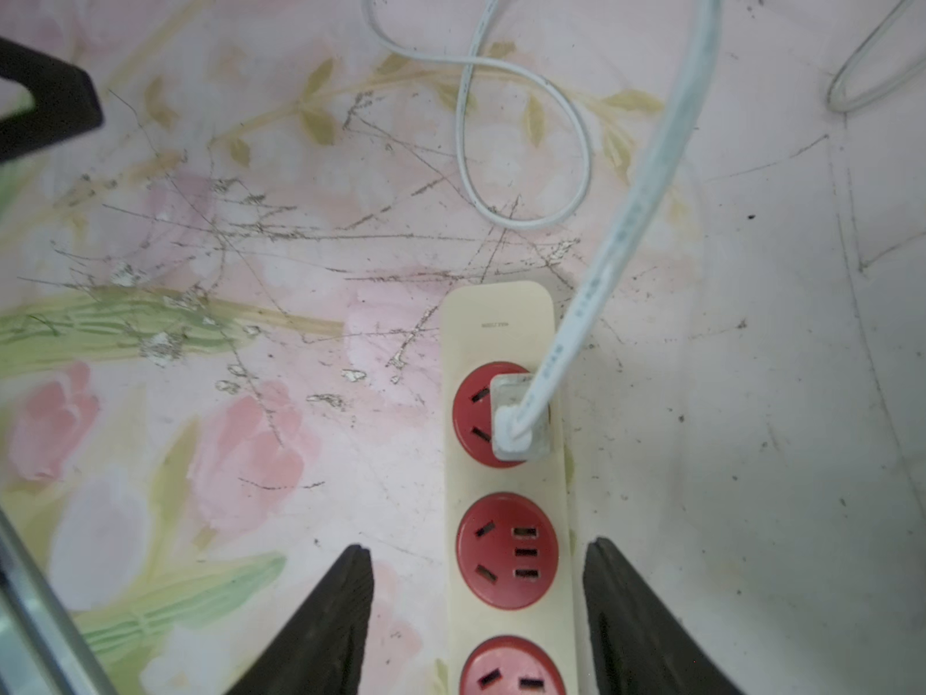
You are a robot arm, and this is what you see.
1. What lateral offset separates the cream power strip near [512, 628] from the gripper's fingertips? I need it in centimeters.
1.3 cm to the right to line up with the cream power strip near [512, 628].
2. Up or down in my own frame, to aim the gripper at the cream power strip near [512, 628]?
To aim directly at the cream power strip near [512, 628], the end effector must shift, in its own frame, down.
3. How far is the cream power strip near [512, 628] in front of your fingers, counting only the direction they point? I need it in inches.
0.8 in or so.
